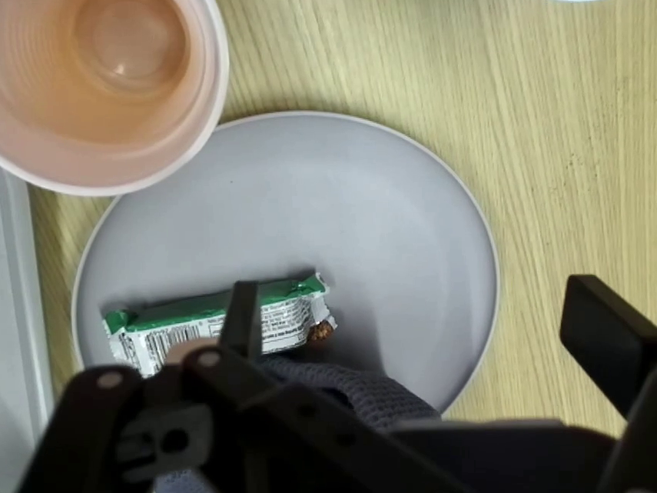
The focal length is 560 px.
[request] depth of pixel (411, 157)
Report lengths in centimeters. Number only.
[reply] 33.0
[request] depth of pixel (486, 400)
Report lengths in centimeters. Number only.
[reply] 42.7
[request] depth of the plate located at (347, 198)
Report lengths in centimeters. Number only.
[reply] 33.8
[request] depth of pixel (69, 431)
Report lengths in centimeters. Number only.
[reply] 9.0
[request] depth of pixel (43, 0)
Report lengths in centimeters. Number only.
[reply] 22.6
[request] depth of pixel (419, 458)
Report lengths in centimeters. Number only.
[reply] 7.9
